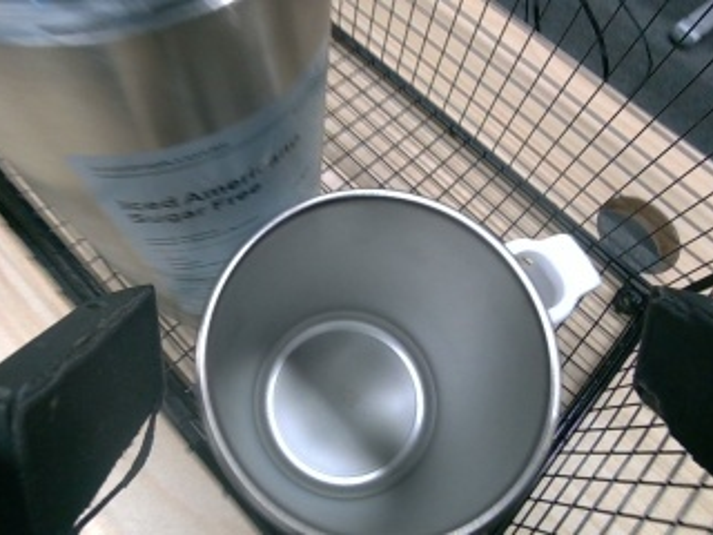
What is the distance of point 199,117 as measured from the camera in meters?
0.09

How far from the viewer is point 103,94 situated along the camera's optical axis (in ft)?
0.26

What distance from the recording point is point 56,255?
0.731 feet

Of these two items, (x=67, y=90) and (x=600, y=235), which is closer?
(x=67, y=90)

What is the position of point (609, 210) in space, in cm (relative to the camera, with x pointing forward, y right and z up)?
(28.3, 14.8, 3.3)

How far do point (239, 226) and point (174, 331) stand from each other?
0.11 m

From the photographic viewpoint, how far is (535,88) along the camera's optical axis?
31.2cm

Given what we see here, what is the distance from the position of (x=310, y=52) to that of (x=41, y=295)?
0.19 meters

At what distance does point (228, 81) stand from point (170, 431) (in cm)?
16.8

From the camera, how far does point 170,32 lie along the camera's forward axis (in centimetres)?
7.3

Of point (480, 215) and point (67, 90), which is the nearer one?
point (67, 90)

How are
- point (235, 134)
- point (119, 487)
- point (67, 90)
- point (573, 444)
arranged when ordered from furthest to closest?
point (573, 444) → point (119, 487) → point (235, 134) → point (67, 90)

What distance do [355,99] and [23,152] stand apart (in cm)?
22.3

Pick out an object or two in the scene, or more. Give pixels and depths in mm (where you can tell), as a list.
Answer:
- can (125, 134): 87 mm
- cup (362, 368)

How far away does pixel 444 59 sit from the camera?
12.37 inches

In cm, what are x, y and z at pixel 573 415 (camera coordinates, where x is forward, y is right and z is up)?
(22.6, 10.1, -6.9)

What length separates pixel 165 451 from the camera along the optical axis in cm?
20.3

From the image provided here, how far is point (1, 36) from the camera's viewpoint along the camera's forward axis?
67 mm
